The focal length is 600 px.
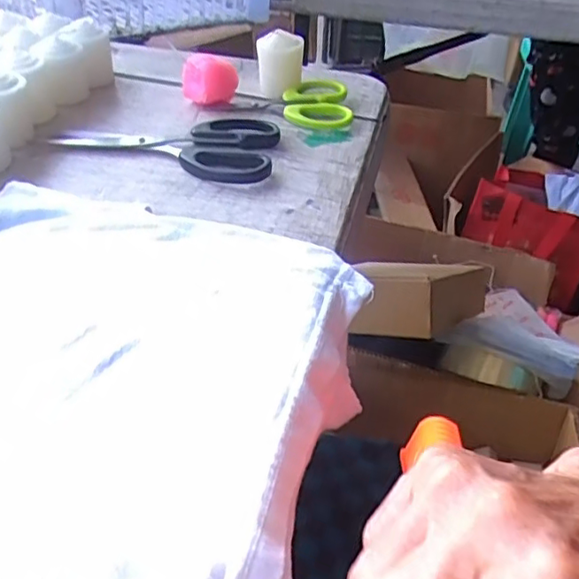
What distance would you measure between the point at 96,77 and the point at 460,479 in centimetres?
46.0

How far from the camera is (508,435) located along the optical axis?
837 millimetres

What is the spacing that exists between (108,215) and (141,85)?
0.750 ft

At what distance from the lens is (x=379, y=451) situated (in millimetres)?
376

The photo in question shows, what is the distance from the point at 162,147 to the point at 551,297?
0.84 metres

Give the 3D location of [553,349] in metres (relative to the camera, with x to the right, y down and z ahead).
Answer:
(0.341, 0.077, 0.781)

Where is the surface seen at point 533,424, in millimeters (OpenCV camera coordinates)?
(324, 180, 804)

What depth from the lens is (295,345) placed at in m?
0.29

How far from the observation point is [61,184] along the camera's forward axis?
39.7cm

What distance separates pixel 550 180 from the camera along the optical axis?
1.16 m

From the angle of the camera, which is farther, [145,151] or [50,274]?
[145,151]

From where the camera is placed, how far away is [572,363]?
0.77m

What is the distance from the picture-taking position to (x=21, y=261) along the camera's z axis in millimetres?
325

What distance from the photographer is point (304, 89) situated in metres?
0.52

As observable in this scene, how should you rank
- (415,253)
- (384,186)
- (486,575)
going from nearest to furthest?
(486,575) → (415,253) → (384,186)

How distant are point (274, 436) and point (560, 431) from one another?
0.68 m

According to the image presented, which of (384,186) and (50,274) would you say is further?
(384,186)

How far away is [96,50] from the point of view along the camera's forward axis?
1.681 ft

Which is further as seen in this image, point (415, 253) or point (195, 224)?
point (415, 253)

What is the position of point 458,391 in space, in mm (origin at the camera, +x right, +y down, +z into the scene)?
(223, 135, 797)

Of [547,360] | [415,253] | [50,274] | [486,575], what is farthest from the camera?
[415,253]

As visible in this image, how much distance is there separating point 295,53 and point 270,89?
0.132 ft

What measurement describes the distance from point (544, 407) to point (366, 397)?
0.24 m
